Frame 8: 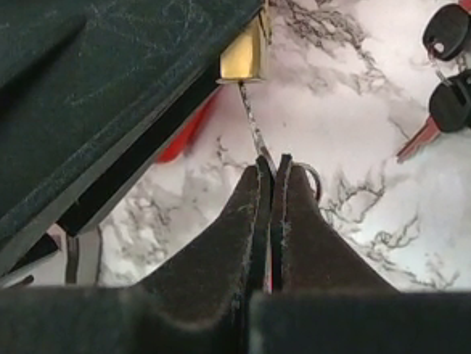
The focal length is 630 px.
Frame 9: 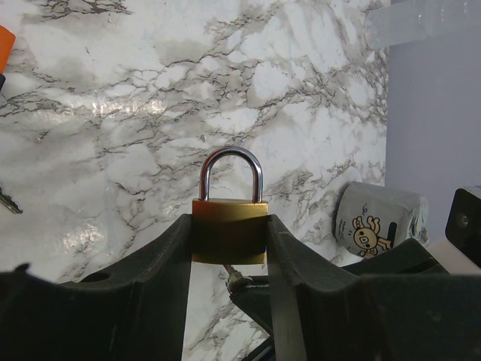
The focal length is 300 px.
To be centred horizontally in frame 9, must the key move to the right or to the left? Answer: right
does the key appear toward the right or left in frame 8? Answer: right
